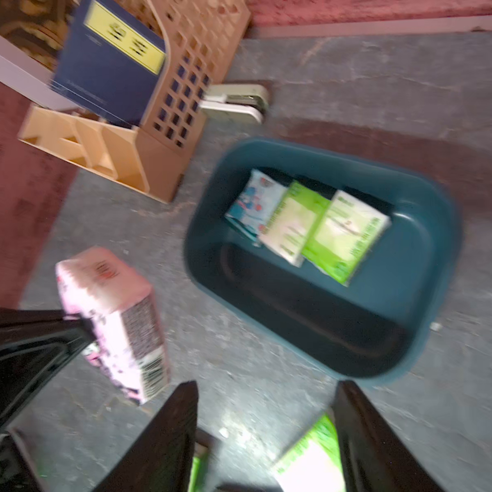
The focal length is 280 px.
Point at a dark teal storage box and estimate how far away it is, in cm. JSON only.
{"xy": [358, 329], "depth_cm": 26.6}
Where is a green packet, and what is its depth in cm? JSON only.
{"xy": [353, 224], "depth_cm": 26.4}
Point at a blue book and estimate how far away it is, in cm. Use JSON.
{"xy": [112, 55], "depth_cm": 36.9}
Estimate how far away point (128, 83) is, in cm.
38.5
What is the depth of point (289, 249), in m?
0.28
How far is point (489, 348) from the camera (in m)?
0.22
